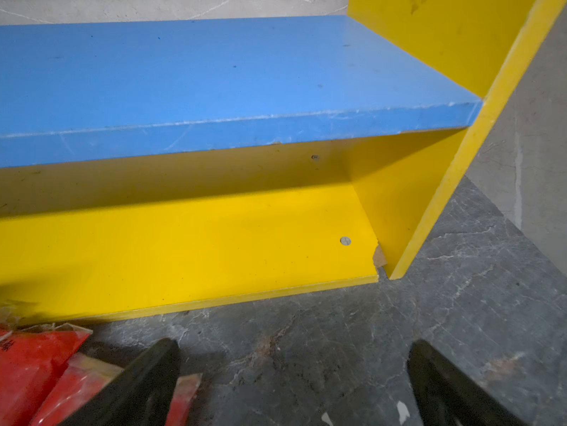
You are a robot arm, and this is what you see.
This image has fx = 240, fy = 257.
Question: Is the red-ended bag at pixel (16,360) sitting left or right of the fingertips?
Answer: left

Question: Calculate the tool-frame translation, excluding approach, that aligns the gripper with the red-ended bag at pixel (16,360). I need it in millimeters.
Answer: 163 left, 48 down

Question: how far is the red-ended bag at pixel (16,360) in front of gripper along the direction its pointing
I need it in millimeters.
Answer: 29

